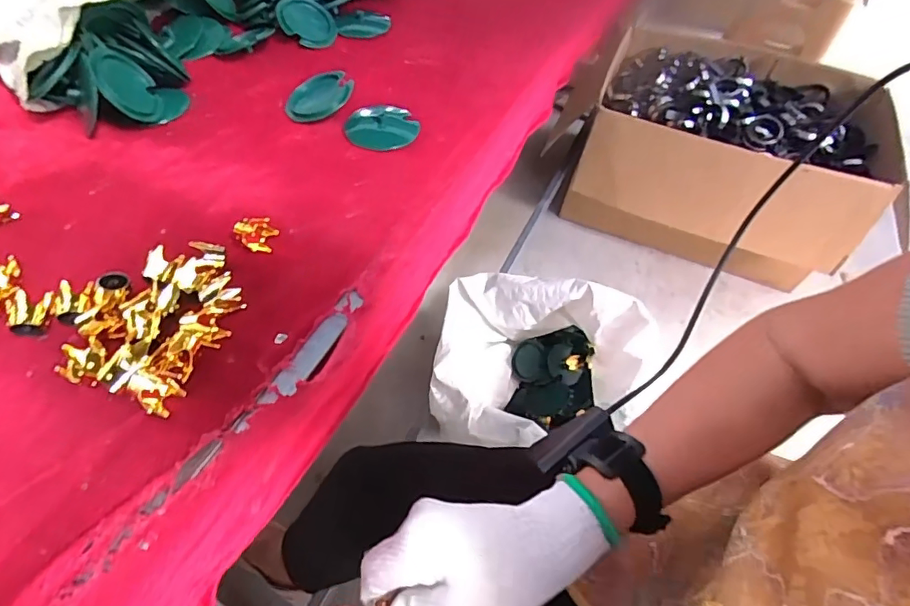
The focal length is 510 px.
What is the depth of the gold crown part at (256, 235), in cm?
41.8
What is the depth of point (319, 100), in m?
0.542
